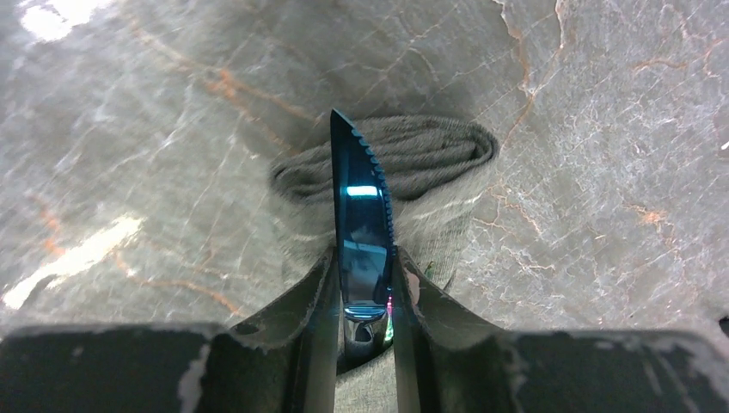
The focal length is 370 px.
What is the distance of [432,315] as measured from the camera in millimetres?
81

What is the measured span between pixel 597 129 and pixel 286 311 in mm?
177

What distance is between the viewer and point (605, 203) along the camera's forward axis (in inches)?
8.80

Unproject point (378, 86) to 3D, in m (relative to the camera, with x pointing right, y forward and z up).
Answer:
(0.003, 0.142, 0.046)

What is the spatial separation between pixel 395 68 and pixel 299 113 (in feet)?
0.130

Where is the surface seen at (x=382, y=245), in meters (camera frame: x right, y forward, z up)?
(0.004, 0.129, -0.013)

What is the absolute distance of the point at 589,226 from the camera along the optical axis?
0.235 metres

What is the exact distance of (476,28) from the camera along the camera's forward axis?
0.137 meters

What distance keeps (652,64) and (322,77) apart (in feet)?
0.493

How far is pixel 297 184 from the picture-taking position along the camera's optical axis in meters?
0.157

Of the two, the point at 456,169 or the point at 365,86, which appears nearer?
the point at 365,86

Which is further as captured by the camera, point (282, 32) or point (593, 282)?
point (593, 282)

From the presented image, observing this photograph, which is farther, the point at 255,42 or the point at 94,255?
the point at 94,255

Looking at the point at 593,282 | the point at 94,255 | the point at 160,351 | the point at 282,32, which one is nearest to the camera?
the point at 160,351

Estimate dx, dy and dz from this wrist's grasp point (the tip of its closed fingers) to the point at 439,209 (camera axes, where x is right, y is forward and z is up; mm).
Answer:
(35, 28, 18)

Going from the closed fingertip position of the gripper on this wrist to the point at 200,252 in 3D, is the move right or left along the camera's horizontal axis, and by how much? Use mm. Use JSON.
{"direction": "left", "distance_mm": 76}

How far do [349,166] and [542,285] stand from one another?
8.05 inches

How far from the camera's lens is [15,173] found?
128 mm

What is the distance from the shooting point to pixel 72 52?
111mm

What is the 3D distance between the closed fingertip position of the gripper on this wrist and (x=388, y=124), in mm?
53

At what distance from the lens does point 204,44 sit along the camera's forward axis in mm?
118

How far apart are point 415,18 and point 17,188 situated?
0.154 metres

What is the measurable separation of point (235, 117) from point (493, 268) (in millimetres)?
179

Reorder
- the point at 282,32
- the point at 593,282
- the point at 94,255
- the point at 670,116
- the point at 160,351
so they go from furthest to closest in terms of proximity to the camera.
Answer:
the point at 593,282
the point at 670,116
the point at 94,255
the point at 282,32
the point at 160,351

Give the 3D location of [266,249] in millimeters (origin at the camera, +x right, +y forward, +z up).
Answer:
(-50, 179, -20)

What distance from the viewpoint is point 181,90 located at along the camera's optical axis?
4.93 inches

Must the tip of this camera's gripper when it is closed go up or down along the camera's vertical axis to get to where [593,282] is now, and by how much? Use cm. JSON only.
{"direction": "down", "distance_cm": 3.9}
